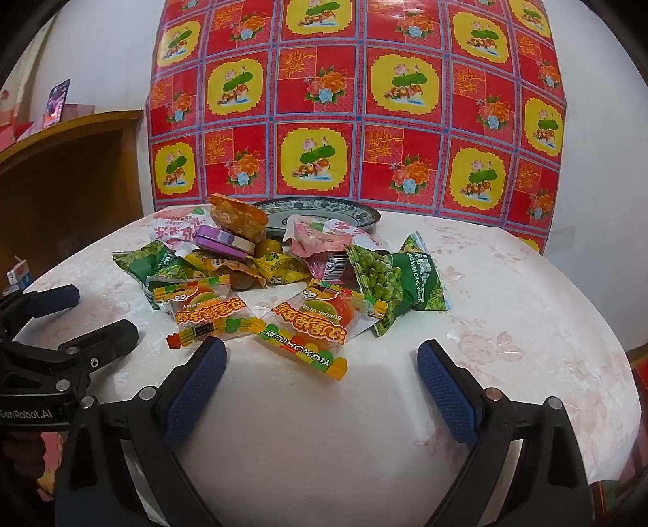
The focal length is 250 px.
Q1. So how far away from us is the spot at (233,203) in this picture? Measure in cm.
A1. Estimated at 15.2 cm.

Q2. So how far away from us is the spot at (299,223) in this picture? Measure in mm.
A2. 190 mm, roughly.

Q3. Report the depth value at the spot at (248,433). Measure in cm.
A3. Its depth is about 7.9 cm.

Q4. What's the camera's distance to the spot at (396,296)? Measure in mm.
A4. I'd say 137 mm.

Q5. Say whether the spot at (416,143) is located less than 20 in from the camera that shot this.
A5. Yes.

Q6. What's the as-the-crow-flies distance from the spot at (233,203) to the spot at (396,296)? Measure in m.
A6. Straight line: 0.117 m.

